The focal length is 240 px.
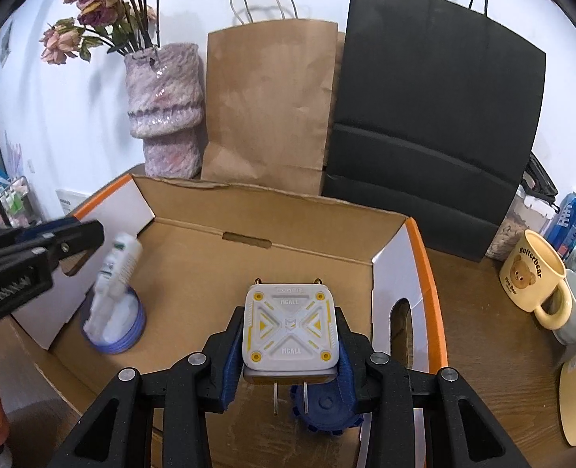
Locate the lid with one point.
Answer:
(113, 329)

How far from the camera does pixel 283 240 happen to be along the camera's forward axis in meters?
0.259

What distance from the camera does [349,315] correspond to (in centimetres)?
20.0

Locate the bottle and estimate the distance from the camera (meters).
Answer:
(115, 281), 0.164 meters

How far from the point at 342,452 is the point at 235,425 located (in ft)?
0.242

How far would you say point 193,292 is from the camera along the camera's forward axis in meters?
0.208

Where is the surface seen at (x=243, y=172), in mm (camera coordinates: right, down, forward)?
(-66, -92, 350)

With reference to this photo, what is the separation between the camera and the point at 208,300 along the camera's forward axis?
20.3 centimetres

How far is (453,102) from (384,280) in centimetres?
20.6

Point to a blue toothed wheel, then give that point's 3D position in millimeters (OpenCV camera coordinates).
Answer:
(324, 412), at (24, 118, 129)

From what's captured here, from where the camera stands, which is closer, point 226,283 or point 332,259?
point 226,283

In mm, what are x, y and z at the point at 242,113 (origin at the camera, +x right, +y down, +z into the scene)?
(-64, -173, 311)

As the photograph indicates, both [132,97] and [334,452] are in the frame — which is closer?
[334,452]

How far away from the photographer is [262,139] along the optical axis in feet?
1.043

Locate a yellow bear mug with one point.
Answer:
[537,281]

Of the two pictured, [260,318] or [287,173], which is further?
[287,173]

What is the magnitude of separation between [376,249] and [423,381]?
0.603 ft

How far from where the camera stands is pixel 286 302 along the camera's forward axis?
98mm

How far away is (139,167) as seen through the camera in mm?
450

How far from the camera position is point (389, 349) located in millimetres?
148

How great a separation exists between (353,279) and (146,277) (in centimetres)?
21.2
